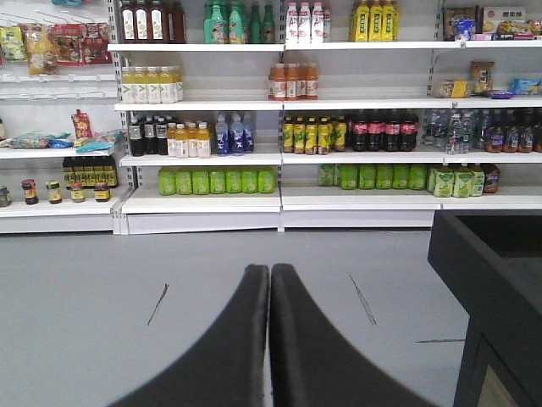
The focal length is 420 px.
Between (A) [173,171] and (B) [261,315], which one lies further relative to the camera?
(A) [173,171]

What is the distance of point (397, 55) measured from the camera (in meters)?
2.441

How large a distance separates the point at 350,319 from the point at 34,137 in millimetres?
1938

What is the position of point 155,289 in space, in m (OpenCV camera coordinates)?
(-0.491, 0.433, 1.849)

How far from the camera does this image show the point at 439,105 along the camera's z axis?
222.6 centimetres

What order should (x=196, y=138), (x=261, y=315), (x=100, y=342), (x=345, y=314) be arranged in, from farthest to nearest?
(x=196, y=138) > (x=345, y=314) > (x=100, y=342) > (x=261, y=315)

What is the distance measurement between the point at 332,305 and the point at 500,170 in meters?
1.402

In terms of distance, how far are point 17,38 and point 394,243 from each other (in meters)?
2.350

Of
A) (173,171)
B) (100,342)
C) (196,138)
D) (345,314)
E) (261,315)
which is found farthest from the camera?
(173,171)

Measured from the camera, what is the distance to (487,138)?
2.381 metres

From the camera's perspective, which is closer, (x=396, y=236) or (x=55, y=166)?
(x=396, y=236)

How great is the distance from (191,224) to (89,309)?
762 millimetres

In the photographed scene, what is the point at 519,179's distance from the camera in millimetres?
2652

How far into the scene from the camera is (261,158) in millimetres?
2316

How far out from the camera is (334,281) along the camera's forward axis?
1873mm

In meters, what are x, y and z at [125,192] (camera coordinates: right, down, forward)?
(-0.861, 0.014, 2.560)

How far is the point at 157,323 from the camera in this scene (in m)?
1.625

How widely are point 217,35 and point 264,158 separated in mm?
680

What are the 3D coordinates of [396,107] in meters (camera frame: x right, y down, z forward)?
(0.687, -0.444, 2.241)

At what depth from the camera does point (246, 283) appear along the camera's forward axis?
110 mm

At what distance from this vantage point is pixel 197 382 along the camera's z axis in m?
0.064

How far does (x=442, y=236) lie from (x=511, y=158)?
1.900 metres

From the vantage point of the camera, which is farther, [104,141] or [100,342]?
[104,141]
